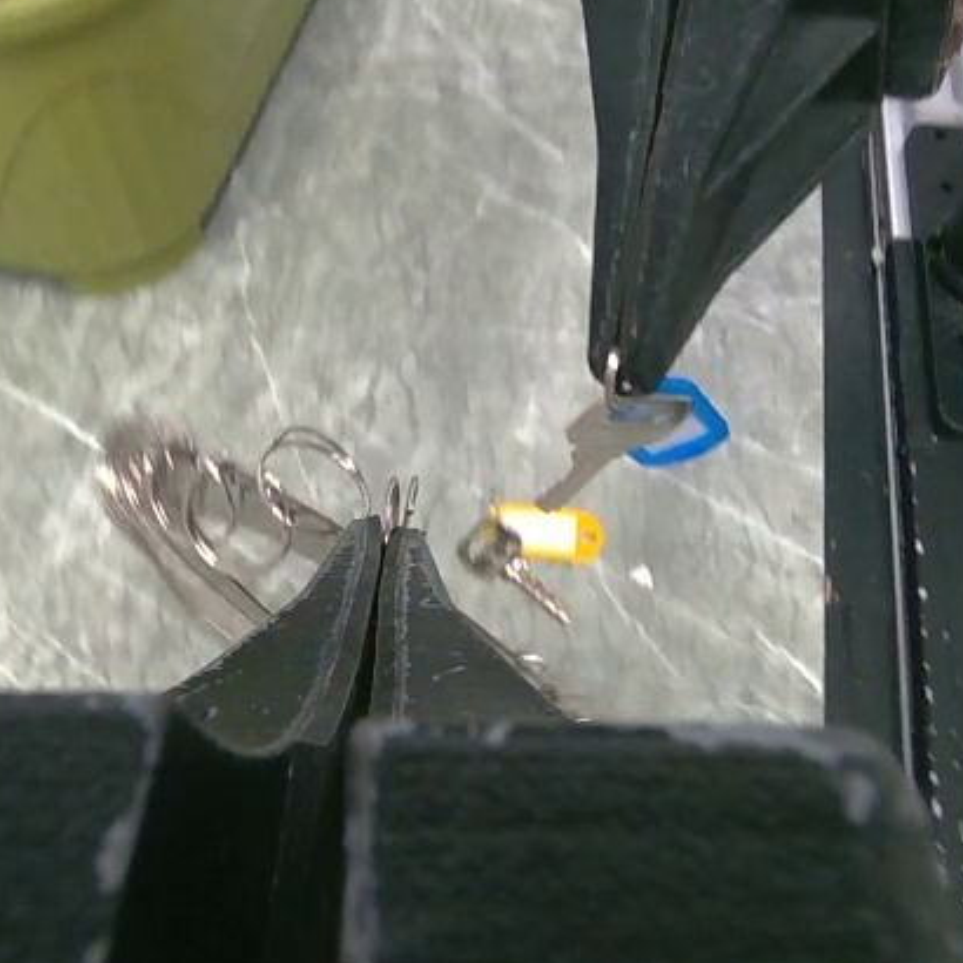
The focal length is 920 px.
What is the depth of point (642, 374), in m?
0.170
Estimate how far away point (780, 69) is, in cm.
16.6
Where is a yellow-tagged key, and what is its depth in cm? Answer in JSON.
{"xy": [553, 536], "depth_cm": 37.8}
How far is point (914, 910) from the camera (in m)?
0.029
